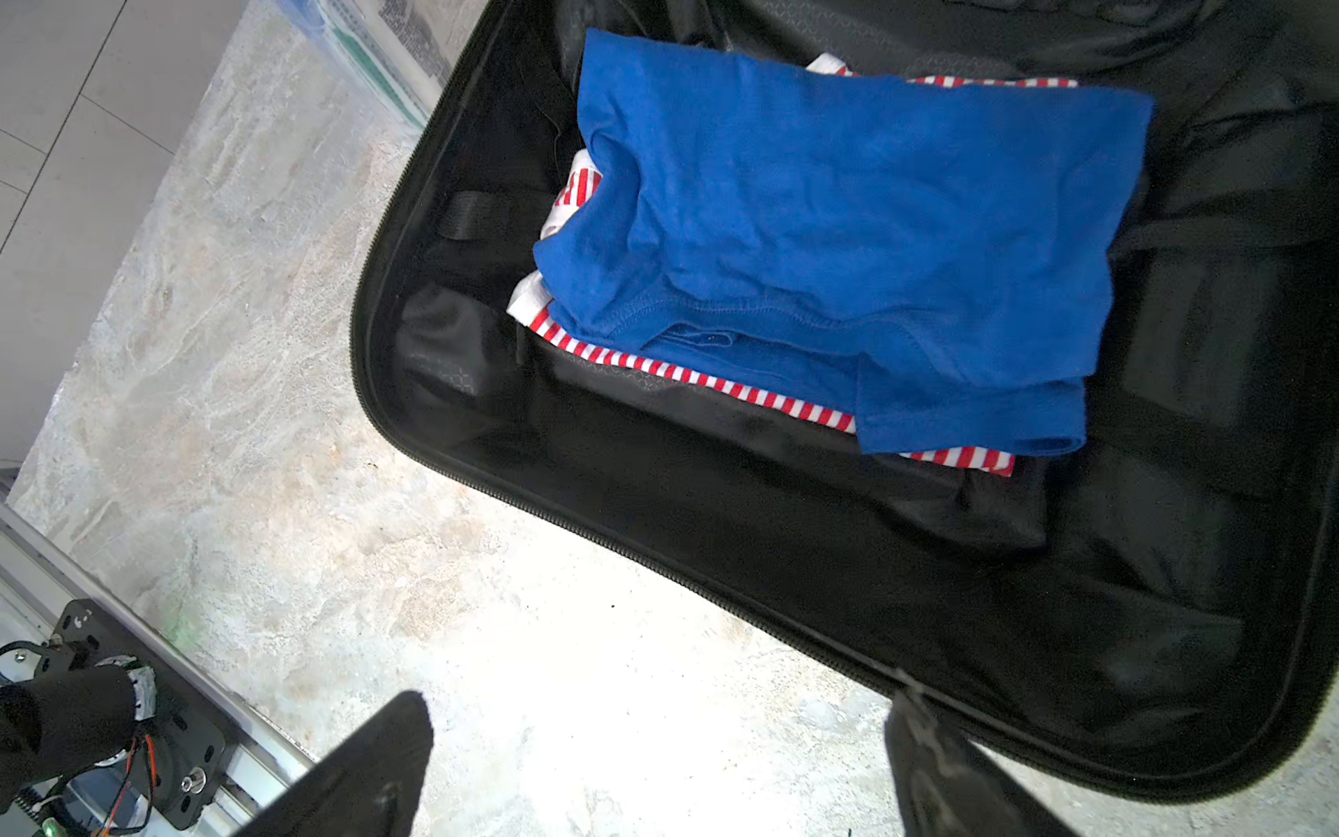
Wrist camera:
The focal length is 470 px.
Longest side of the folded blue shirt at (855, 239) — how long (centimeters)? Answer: Roughly 26 centimeters.
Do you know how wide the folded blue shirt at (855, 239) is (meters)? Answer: 0.17 meters or so.
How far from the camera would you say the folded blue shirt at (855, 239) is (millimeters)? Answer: Approximately 231 millimeters.
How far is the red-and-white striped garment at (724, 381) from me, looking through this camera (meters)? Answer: Somewhere near 0.25 meters.
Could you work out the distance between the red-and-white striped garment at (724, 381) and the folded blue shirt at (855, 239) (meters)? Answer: Straight line: 0.09 meters.
